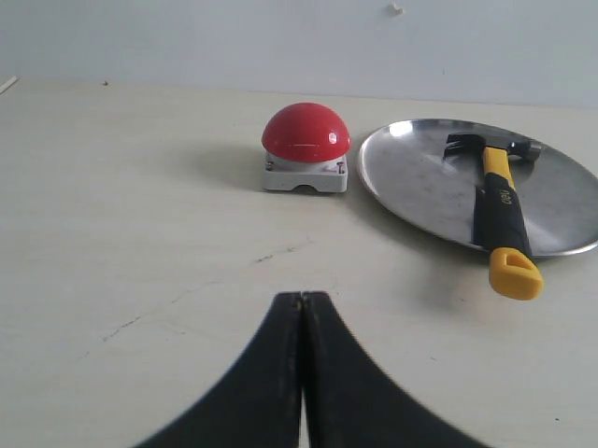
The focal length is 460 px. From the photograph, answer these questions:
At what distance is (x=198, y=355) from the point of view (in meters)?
0.30

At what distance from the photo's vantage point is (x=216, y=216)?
1.387 ft

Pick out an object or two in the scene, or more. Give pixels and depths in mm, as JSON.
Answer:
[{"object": "red button", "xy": [306, 134], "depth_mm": 438}, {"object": "plate", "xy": [420, 176], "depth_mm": 504}, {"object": "hammer", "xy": [497, 200], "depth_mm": 408}]

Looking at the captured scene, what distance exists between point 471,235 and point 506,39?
1.220 feet

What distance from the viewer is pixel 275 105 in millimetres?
645

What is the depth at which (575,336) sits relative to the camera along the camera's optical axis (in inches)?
13.09

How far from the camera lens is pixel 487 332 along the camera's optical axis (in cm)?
33.0

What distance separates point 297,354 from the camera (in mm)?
91

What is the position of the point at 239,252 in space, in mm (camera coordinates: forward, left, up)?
(384, 48, -41)

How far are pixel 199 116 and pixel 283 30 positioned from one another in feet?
0.56

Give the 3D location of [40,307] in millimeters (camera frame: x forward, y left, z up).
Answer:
(325, 179, -73)

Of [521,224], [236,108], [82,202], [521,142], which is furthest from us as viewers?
[236,108]

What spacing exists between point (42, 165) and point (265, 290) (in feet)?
0.94

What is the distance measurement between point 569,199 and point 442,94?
0.28m

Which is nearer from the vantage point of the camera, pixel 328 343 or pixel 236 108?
pixel 328 343

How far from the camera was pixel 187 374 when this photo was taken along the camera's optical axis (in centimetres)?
28.9

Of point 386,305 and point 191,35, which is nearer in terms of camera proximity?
point 386,305

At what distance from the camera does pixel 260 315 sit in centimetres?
33.0
